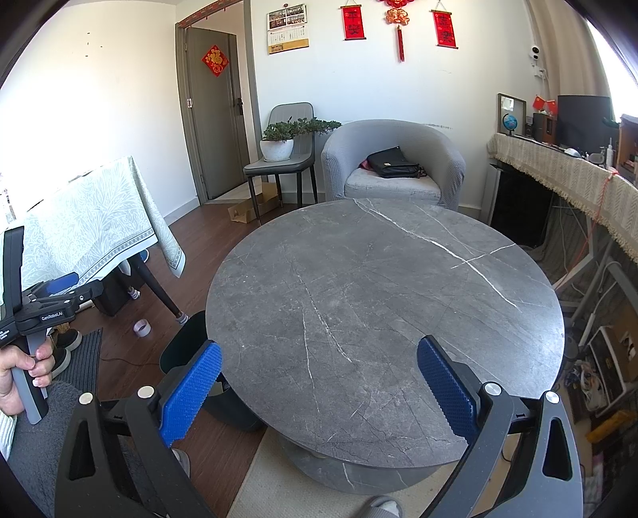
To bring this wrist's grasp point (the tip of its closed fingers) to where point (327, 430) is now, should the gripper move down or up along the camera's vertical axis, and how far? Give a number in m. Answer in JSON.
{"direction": "down", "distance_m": 0.078}

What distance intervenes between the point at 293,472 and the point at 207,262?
1197 millimetres

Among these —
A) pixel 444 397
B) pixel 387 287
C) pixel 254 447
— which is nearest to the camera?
pixel 444 397

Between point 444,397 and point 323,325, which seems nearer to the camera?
point 444,397

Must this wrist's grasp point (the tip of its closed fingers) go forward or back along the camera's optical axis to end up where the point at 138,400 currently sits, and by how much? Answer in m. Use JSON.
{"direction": "back", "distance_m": 0.073}

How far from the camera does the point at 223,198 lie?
2363mm

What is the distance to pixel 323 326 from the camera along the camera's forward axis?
0.755 ft

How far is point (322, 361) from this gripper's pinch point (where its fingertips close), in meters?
0.080

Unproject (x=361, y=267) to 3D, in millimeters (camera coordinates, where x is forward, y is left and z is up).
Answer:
(305, -53, 2)

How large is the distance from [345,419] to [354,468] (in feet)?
1.247

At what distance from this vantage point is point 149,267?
4.472 feet

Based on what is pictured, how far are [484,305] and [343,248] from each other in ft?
0.669

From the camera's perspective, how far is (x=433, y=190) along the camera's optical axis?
1042 millimetres

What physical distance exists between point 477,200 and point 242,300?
71.96 inches

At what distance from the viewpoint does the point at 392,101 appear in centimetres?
130.3

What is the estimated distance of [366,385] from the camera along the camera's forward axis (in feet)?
0.571

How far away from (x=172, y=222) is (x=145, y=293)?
1.115 m

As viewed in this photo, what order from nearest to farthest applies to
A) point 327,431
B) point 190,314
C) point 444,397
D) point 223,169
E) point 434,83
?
point 444,397
point 327,431
point 190,314
point 434,83
point 223,169

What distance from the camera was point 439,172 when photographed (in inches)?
41.22

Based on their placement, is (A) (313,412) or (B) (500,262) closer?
(A) (313,412)

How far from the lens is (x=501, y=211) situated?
121.8cm

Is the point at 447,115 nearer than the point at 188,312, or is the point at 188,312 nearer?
the point at 188,312

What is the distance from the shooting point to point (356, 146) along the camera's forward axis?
1.327 m

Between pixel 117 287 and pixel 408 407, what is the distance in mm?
1434

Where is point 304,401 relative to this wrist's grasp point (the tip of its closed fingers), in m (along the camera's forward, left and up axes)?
(0.038, 0.012, -0.065)

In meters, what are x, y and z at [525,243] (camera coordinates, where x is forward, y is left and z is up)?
(1.214, -1.403, 0.171)

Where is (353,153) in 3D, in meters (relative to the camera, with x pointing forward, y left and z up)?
(1.290, -0.201, 0.663)
